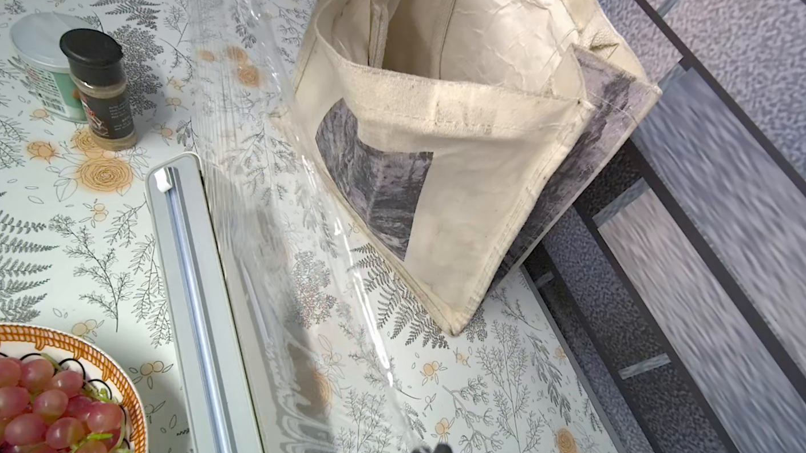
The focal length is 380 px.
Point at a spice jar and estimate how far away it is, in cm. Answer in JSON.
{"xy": [94, 52], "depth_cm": 33.1}
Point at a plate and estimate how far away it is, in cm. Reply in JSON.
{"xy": [14, 340], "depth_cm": 27.7}
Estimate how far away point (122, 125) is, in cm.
38.9
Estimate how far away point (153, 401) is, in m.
0.319
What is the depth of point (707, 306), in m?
0.412
